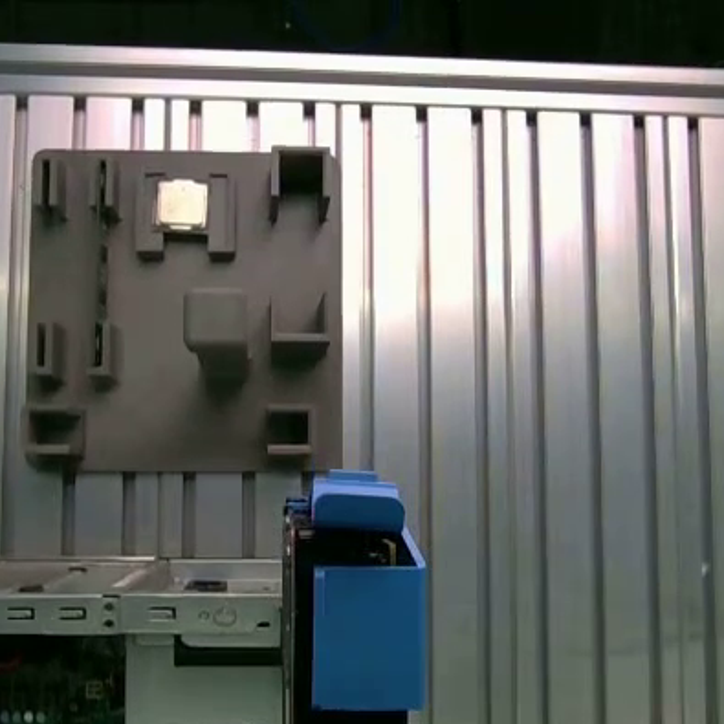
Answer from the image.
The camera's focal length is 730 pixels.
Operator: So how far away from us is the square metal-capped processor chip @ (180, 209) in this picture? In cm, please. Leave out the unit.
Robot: 47.2
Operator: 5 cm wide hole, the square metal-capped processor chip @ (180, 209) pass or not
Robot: Yes.
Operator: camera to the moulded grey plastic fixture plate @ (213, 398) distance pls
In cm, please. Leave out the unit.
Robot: 47.8
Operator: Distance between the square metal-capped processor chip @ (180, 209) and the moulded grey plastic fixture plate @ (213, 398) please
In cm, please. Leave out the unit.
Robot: 12.5
